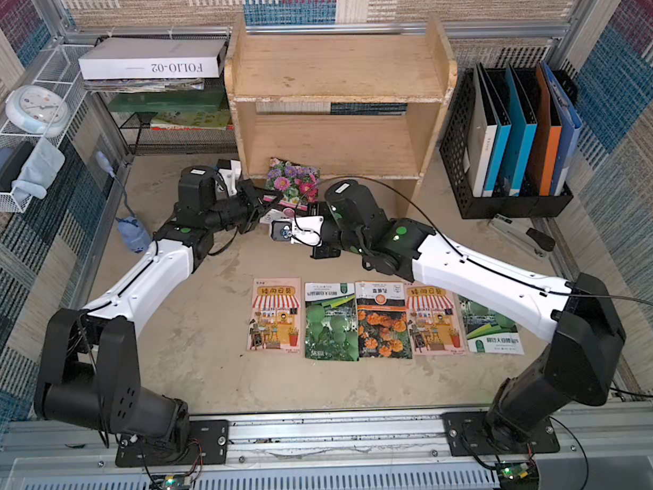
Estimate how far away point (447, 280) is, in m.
0.529
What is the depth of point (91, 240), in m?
1.090
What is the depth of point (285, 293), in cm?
93.6
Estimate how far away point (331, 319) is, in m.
0.891
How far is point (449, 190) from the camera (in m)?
1.128
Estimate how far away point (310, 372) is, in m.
0.832
